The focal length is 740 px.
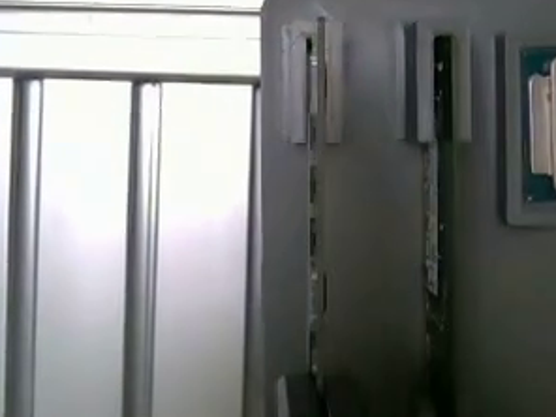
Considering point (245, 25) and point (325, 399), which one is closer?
point (325, 399)

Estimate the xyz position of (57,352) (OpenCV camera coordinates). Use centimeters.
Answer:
(-7.3, 4.7, 25.0)

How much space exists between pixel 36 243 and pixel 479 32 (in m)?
0.159

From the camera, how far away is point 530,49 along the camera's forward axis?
21.7cm

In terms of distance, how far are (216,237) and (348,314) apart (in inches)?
1.91

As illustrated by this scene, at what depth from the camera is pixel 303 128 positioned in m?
0.212

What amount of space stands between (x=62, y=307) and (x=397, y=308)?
0.358ft

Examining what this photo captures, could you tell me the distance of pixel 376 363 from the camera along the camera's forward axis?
23.9 centimetres

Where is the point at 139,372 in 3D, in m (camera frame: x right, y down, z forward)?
(-0.046, 0.054, 0.252)

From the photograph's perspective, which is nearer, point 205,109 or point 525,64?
point 525,64

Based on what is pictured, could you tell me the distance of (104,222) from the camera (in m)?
0.246

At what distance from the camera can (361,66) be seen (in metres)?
0.228

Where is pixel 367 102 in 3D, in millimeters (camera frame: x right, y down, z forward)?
(28, -33, 230)

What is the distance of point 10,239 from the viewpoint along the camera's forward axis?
0.247m

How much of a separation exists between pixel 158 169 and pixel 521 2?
127mm

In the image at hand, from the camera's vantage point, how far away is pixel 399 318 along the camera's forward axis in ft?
0.778

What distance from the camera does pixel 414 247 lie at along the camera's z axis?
0.235m

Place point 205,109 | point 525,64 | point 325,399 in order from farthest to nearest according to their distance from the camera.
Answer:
point 205,109 > point 525,64 > point 325,399

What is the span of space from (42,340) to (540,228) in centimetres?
16.5

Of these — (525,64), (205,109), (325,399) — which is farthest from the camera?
(205,109)

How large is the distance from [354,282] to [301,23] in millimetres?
83

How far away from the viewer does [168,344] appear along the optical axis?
250mm
